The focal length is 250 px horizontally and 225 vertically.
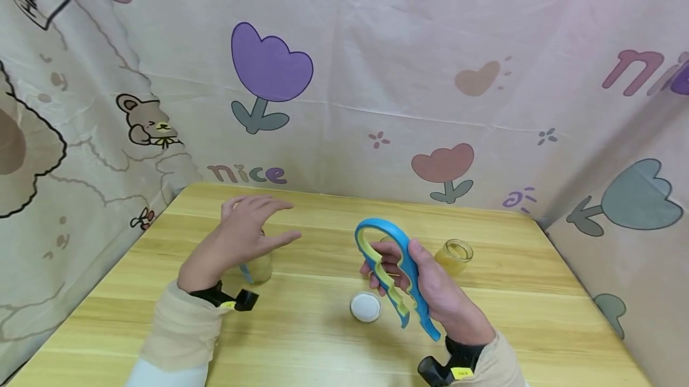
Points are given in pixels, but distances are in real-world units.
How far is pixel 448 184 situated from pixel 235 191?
58.6 cm

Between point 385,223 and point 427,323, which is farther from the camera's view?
point 427,323

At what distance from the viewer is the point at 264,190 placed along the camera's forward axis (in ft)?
2.316

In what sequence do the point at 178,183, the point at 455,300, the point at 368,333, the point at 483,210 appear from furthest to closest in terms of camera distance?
the point at 483,210 > the point at 178,183 > the point at 368,333 > the point at 455,300

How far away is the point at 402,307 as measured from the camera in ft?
1.156

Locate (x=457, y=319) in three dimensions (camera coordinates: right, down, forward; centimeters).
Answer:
(12.3, 16.2, 28.7)

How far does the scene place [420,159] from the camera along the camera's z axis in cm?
60.1

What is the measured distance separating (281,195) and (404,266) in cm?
49.9

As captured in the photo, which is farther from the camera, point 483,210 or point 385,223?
point 483,210

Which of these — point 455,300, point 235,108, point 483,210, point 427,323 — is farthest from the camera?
point 483,210

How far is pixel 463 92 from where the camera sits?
0.475 m

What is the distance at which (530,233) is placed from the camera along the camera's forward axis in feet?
2.236

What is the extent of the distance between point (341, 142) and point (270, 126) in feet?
0.526

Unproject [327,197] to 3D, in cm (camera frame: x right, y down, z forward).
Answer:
(-6.7, 1.5, 71.7)

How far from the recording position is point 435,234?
640 millimetres

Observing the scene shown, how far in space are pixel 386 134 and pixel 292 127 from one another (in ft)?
0.671

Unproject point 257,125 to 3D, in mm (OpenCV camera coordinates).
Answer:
(-203, -162, 540)

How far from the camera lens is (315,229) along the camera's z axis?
0.601 meters

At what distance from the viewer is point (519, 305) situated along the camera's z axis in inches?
19.45

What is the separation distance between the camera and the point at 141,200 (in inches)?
20.95

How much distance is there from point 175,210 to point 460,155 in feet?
2.299

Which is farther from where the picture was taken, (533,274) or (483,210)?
(483,210)

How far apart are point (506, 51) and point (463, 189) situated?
1.239ft
